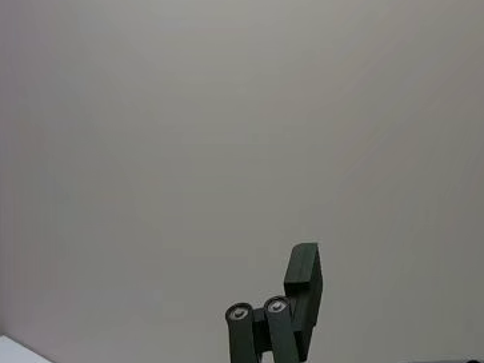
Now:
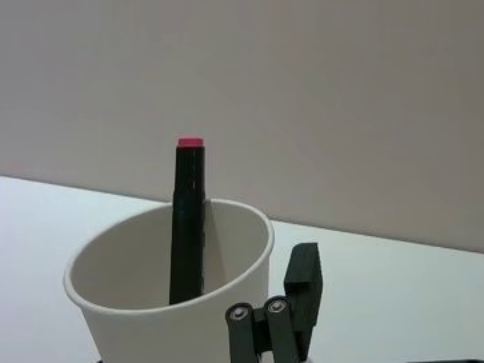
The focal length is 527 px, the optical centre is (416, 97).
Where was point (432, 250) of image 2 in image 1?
out of view
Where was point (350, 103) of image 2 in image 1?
out of view
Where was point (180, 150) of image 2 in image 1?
out of view
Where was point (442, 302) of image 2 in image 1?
out of view
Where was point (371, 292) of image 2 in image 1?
out of view
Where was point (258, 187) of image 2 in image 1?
out of view
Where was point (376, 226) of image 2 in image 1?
out of view
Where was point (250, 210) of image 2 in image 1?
out of view
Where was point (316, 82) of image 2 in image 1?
out of view
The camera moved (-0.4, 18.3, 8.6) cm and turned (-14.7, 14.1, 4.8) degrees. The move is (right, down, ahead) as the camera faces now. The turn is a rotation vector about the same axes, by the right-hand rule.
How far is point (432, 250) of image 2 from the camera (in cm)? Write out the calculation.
In image 1: out of view, so can't triangulate
Estimated depth: about 42.1 cm
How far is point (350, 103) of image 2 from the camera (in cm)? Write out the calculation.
In image 1: out of view, so can't triangulate
Estimated depth: about 40.7 cm
